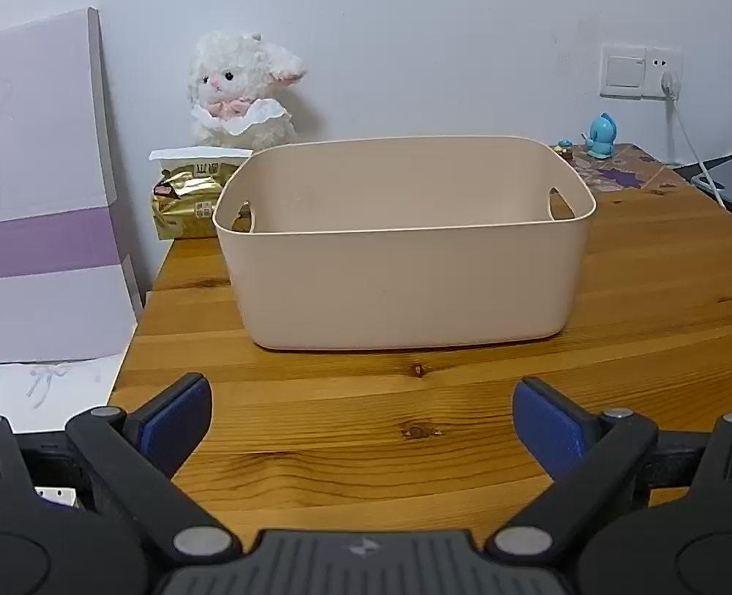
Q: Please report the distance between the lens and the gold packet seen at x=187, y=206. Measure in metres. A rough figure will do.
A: 0.62 metres
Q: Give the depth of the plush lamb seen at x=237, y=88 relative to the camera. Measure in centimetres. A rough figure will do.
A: 66 centimetres
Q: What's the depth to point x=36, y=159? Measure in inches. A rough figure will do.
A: 27 inches
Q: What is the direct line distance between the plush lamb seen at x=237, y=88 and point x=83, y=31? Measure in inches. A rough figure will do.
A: 10 inches
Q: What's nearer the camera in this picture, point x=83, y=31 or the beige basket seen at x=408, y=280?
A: the beige basket seen at x=408, y=280
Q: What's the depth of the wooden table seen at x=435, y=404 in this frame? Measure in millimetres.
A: 400 millimetres
